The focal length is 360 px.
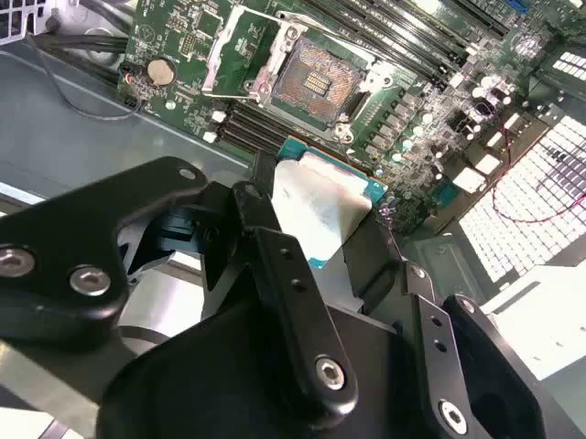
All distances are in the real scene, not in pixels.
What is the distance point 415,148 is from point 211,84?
183mm

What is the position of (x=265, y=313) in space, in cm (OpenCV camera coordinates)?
(-0.6, 2.0, 7.7)

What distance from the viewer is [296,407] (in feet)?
0.193

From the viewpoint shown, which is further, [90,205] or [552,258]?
[552,258]

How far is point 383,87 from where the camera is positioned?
0.288 m

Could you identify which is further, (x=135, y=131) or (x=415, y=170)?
(x=415, y=170)

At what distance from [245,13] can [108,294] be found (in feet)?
0.846

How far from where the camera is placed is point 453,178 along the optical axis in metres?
0.307

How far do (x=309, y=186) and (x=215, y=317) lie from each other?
0.277ft

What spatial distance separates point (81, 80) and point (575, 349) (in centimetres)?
70.0

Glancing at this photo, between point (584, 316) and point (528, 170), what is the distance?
0.346 meters

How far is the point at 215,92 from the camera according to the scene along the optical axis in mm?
296

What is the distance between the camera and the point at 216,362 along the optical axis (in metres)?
0.064

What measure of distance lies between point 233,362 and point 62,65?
327 mm

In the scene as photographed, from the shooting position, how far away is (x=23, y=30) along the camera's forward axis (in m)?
0.255

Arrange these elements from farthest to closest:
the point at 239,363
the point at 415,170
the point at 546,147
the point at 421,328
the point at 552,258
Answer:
the point at 415,170 → the point at 546,147 → the point at 552,258 → the point at 421,328 → the point at 239,363

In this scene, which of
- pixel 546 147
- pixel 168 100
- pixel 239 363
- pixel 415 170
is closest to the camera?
pixel 239 363

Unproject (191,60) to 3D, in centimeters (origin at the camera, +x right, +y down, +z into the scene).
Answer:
(-7.8, -12.3, 28.2)

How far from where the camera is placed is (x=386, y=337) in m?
0.088

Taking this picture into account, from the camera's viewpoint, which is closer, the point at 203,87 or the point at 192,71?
the point at 203,87

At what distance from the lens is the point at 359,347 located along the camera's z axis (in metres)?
0.080

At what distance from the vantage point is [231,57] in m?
0.280

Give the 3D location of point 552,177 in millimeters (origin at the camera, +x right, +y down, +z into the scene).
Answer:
(182, -28, 250)
